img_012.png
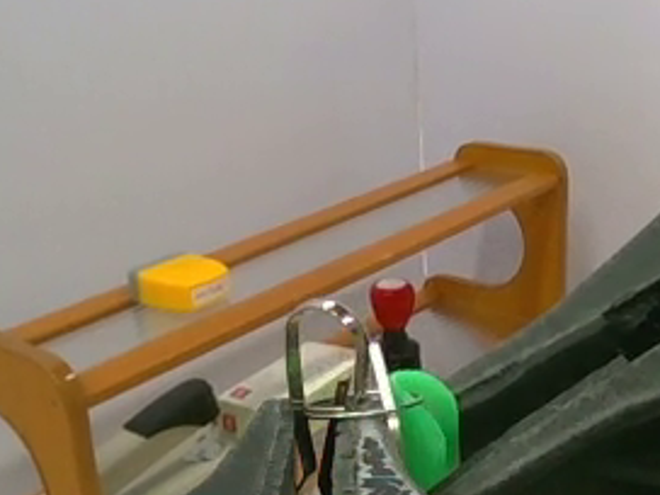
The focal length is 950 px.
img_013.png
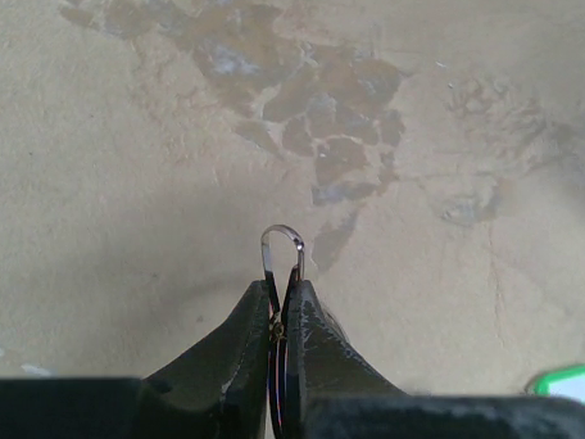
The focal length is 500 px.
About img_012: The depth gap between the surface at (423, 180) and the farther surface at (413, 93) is 16 cm.
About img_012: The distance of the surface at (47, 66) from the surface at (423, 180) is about 31 cm.
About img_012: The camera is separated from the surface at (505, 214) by 90 cm.
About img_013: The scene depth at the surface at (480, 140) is 27 cm.
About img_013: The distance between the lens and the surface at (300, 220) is 21 cm.
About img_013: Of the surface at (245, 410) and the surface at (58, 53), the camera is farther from the surface at (58, 53).
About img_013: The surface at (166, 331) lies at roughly 18 cm from the camera.
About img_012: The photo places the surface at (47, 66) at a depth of 65 cm.
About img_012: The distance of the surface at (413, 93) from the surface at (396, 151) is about 6 cm.
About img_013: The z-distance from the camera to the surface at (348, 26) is 25 cm.
